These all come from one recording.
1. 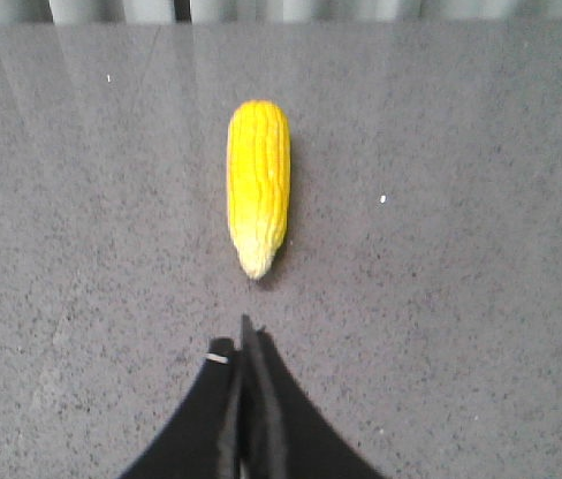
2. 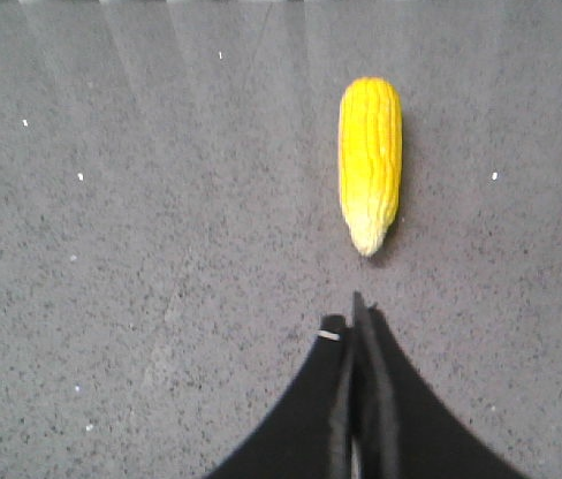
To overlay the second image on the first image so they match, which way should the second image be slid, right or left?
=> left
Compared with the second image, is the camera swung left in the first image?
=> no
